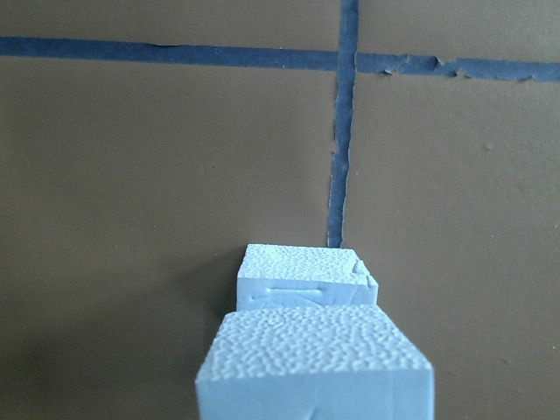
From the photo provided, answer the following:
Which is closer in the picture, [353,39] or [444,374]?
[353,39]

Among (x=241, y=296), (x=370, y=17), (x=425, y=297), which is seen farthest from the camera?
(x=425, y=297)

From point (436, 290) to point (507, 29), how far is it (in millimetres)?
145

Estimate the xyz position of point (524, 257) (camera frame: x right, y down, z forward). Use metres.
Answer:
(0.139, 0.026, 0.230)

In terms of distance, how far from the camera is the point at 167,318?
23.3 cm

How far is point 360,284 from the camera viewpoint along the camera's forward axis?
6.67 inches

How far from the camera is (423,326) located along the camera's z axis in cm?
23.6

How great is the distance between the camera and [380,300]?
0.233m

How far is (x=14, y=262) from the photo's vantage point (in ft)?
0.747

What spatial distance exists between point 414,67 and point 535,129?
0.074 metres

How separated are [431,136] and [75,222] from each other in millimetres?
200

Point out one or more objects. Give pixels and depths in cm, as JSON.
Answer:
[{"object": "light blue block", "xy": [311, 368], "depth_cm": 10.8}]

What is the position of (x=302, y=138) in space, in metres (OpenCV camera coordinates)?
(0.012, -0.040, 0.219)

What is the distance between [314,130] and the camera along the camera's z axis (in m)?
0.219

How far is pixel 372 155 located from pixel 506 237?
9.0 cm

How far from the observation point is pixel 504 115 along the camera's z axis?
218 mm

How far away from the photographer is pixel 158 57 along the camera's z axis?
0.696ft

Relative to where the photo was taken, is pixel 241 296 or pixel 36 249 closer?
pixel 241 296
